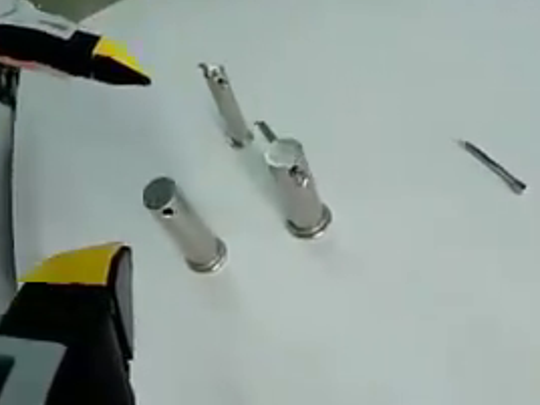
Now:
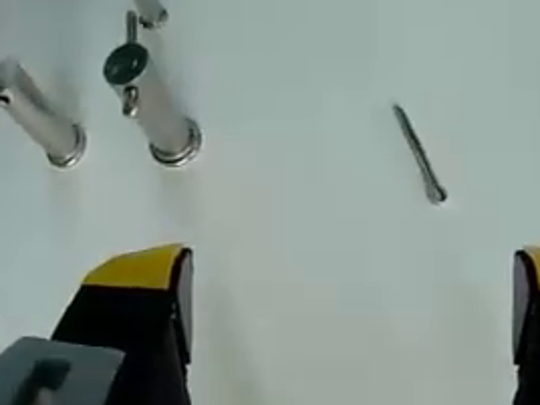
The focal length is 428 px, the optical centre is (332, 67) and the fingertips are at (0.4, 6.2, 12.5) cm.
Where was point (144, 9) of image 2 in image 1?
[236, 129]
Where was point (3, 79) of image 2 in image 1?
[161, 194]
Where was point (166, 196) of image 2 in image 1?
[317, 263]
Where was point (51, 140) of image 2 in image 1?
[199, 247]
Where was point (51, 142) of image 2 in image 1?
[199, 249]
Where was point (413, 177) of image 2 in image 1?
[497, 183]
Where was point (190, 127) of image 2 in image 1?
[323, 207]
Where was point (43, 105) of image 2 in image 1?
[193, 215]
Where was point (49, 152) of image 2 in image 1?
[193, 261]
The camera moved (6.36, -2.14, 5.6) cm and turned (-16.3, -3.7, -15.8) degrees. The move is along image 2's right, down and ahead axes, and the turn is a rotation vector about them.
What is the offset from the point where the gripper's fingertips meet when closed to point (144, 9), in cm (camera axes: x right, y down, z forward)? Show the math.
In image 1: (236, 129)
Lens distortion: too large to triangulate
Depth by eye ≈ 23.1 cm
Right of the camera ≈ -11.0 cm
Down from the camera ≈ -3.4 cm
Offset = (right, down, depth) - fingertips = (-11.0, -3.4, 23.1) - (0.4, 6.2, 12.5) = (-11.4, -9.6, 10.6) cm
If I closed now, would that point be between the fingertips? no
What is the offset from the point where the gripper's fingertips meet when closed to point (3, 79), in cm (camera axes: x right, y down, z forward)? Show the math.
In image 1: (161, 194)
Lens distortion: too large to triangulate
Depth by eye ≈ 14.0 cm
Right of the camera ≈ -13.8 cm
Down from the camera ≈ 0.5 cm
Offset = (right, down, depth) - fingertips = (-13.8, 0.5, 14.0) - (0.4, 6.2, 12.5) = (-14.2, -5.7, 1.5) cm
If I closed now, would that point be between the fingertips? no
